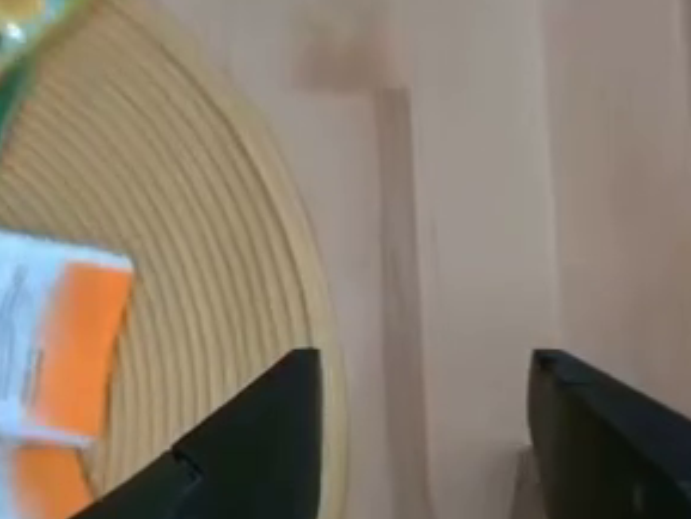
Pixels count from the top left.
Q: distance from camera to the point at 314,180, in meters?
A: Somewhere near 0.257 m.
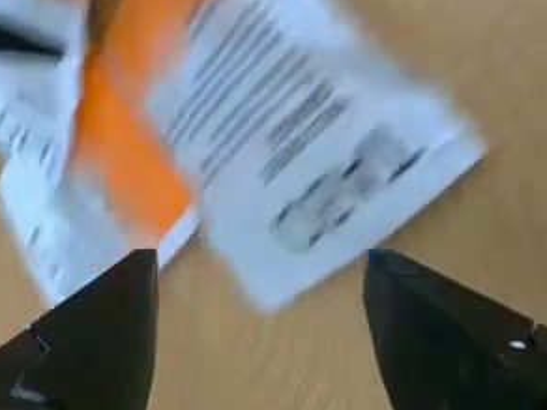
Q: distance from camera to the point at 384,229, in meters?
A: Somewhere near 0.120 m.
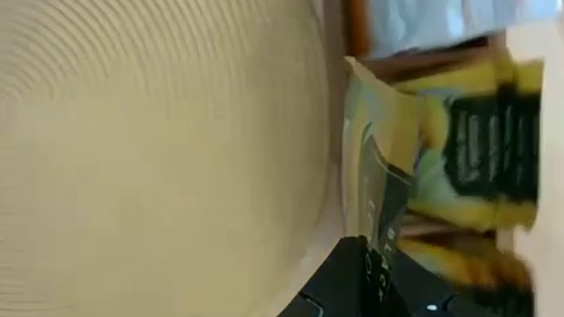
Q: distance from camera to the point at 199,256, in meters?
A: Somewhere near 0.258 m.
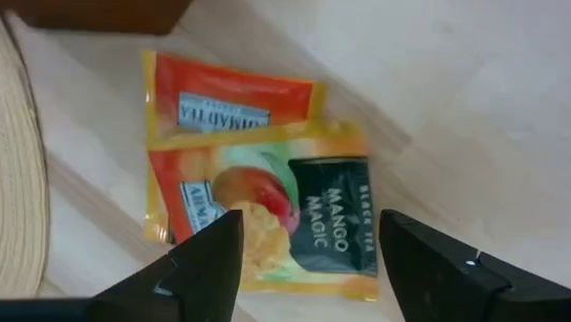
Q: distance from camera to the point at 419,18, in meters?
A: Somewhere near 0.096 m.
